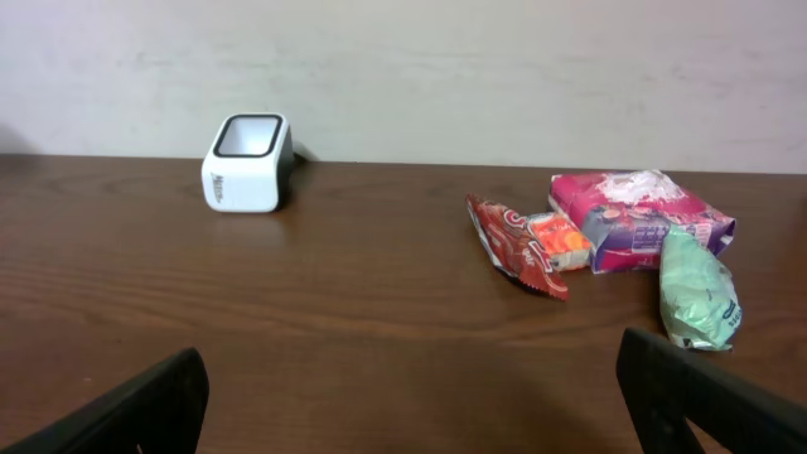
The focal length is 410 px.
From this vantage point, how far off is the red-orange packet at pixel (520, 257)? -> 36.2 centimeters
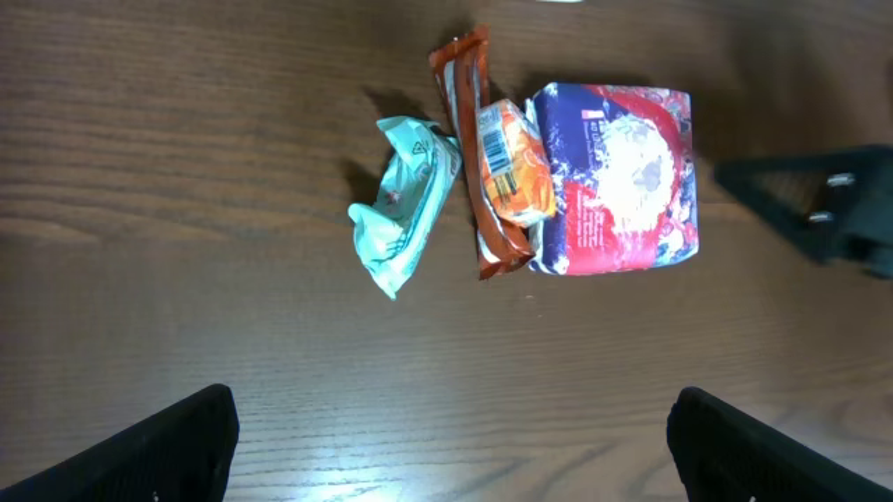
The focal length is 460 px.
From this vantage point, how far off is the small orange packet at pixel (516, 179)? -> 27.9 centimeters
